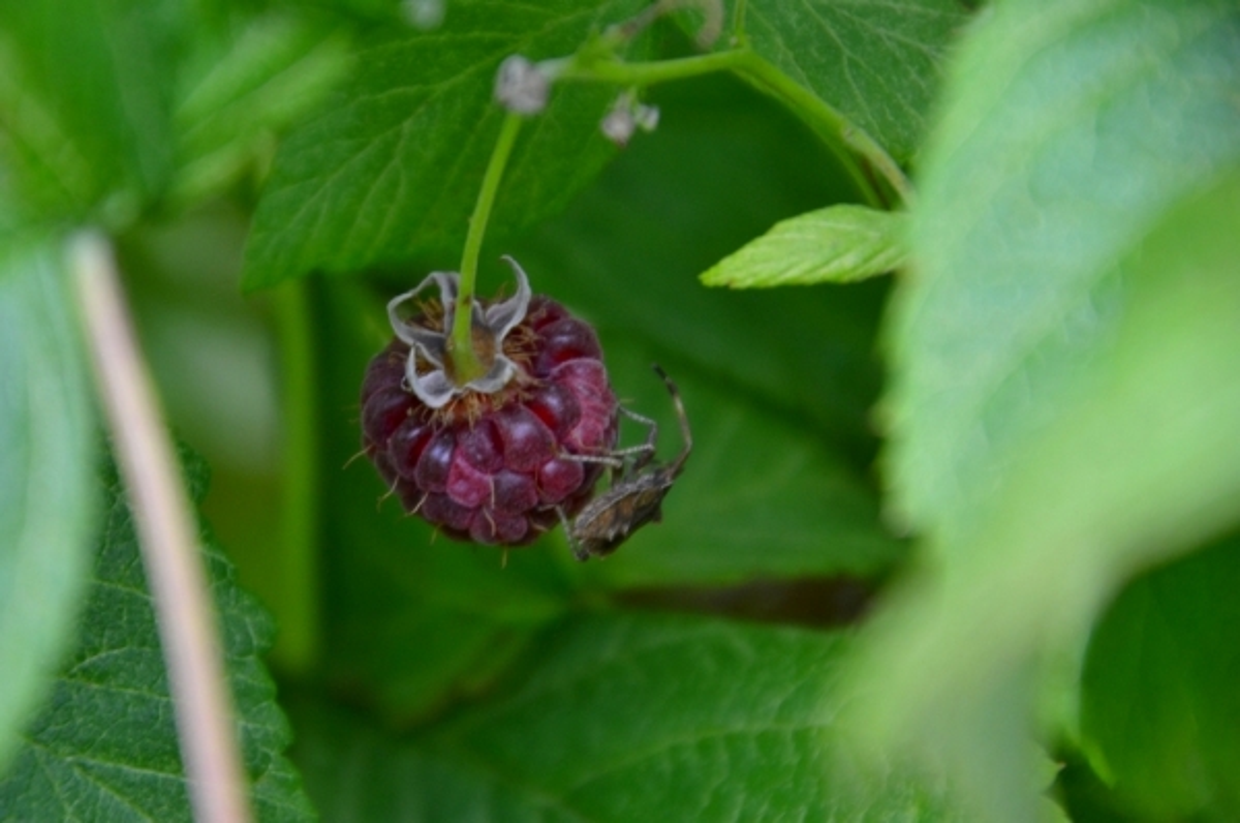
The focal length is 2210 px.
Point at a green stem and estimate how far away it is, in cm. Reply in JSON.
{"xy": [296, 486], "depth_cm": 19.0}
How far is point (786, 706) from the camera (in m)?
0.154
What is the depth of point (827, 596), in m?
0.210
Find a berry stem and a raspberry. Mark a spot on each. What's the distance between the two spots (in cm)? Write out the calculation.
Berry stem: at (472, 253), depth ~ 12.9 cm
Raspberry: at (490, 416), depth ~ 14.0 cm
Gap across the image ~ 1.0 cm
Depth gap = 14.0 - 12.9 = 1.1 cm
Distance = sqrt(gap across the image**2 + depth gap**2) = sqrt(1.0**2 + 1.1**2) = 1.5 cm
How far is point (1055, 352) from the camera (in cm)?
10.9
